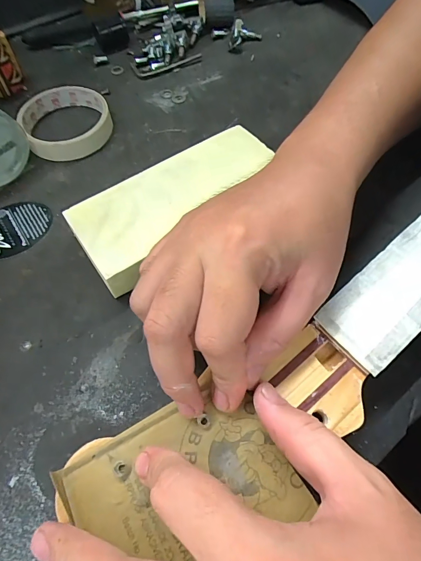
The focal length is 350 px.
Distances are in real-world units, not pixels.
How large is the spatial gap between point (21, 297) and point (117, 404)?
0.11 metres

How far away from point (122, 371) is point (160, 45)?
0.37 m

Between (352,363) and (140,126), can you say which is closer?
(352,363)

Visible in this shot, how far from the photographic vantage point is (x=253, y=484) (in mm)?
182

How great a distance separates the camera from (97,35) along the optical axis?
41.4cm

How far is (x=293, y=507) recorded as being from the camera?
0.18 meters

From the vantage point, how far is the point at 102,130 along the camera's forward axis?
1.083 feet

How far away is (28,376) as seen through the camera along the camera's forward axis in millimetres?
233

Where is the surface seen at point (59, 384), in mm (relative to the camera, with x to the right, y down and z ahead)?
(-99, 69, 231)

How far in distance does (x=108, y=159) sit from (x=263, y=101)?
172 mm

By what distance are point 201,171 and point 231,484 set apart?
0.22m

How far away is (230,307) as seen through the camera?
0.520ft

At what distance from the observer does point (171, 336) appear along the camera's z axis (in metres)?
0.16

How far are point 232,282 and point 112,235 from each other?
0.13m

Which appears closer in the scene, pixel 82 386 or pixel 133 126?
pixel 82 386

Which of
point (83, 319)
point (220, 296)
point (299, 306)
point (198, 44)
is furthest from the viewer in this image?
point (198, 44)

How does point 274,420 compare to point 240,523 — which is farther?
point 274,420

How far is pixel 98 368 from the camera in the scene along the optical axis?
236mm

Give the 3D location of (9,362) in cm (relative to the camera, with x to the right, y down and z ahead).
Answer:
(-13.6, 5.5, 23.7)

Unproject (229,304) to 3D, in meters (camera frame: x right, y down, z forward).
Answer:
(0.009, 0.011, 0.159)

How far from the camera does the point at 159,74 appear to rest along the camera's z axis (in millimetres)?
393

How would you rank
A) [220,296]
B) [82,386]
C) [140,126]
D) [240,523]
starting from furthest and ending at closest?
[140,126] > [82,386] > [220,296] > [240,523]

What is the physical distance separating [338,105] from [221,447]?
0.23 m
